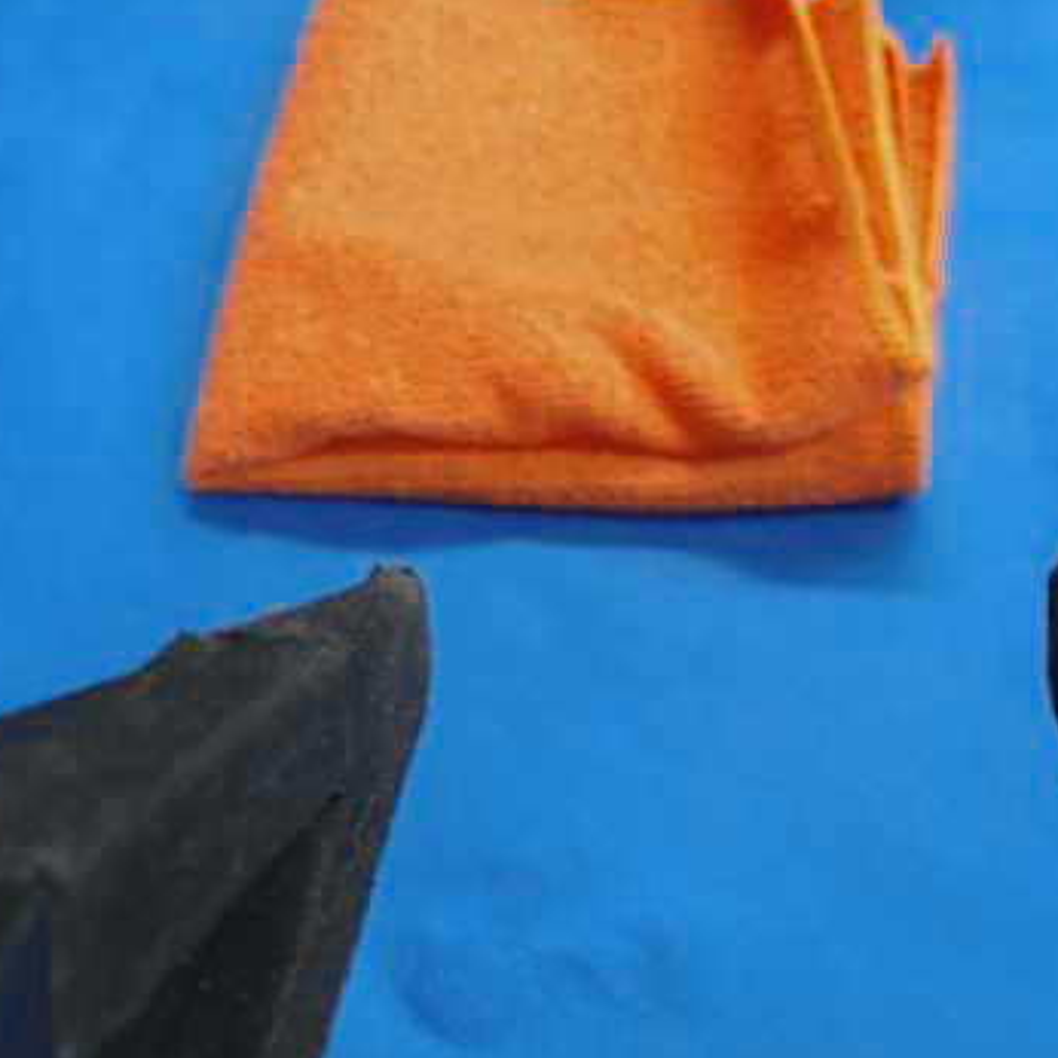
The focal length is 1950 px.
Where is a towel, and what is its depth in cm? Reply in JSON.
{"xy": [597, 246], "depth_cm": 41.2}
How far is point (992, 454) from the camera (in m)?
0.392
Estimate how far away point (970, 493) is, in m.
0.385
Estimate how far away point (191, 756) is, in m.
0.112
